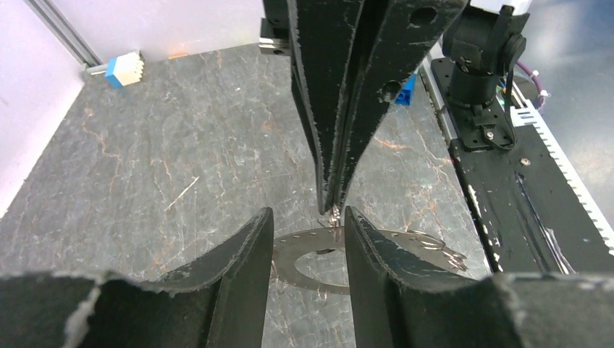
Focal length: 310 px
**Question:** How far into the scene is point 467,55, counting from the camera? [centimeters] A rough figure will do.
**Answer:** 38 centimeters

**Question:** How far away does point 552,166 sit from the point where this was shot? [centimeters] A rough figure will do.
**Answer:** 39 centimeters

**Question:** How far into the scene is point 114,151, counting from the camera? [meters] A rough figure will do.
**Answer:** 0.55 meters

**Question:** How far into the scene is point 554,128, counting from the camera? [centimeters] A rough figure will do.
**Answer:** 42 centimeters

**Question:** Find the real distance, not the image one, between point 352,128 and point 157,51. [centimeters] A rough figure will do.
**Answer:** 76 centimeters

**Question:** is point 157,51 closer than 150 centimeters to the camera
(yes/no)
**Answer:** Yes

